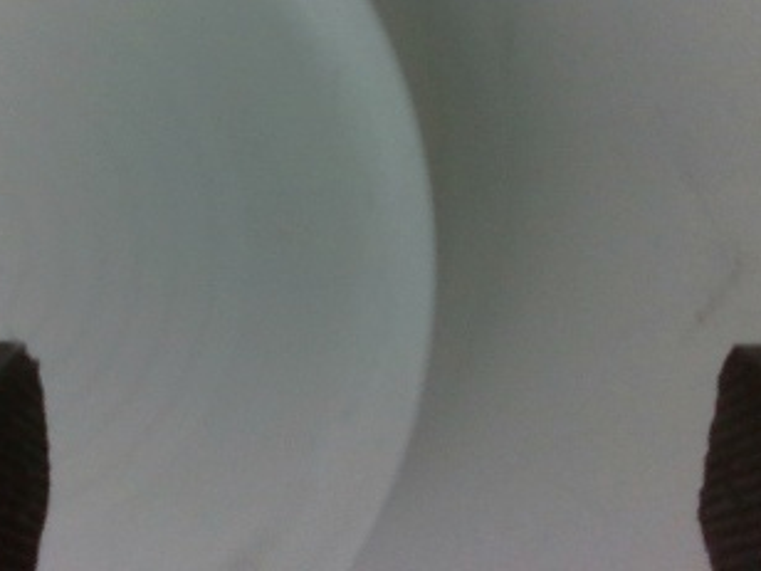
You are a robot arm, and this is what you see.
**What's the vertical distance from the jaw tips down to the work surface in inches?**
The drop is 3.0in.

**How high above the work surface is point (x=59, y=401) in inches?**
It's 0.0in up.

